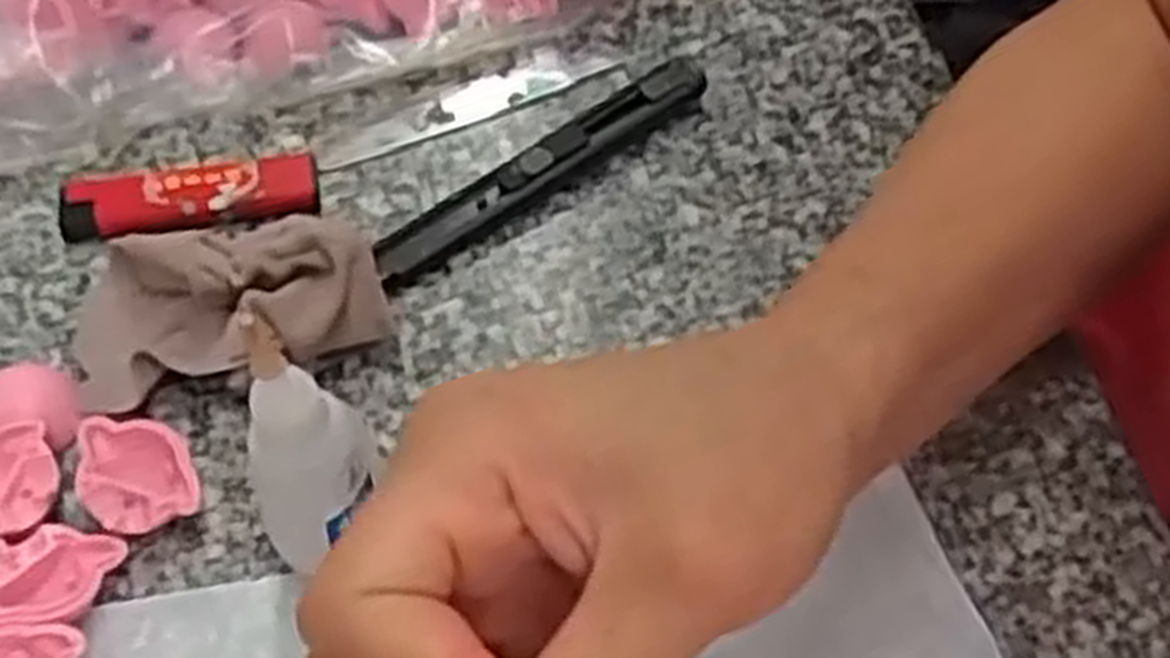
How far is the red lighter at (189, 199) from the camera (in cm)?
40.1
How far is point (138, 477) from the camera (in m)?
0.34
